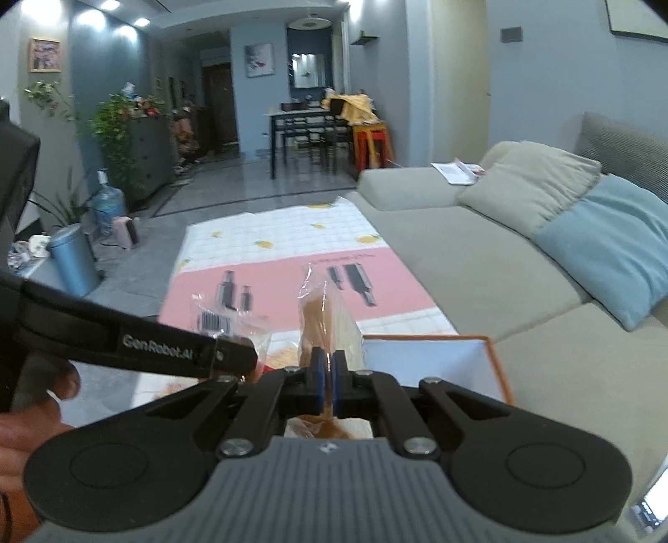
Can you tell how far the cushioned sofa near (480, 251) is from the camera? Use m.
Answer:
0.785
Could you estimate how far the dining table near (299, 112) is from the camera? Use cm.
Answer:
293.2
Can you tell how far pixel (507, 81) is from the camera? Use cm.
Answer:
122.1
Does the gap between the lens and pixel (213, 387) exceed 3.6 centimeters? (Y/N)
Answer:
Y
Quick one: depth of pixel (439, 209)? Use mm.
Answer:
1060
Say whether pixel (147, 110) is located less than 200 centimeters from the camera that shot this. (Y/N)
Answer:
N
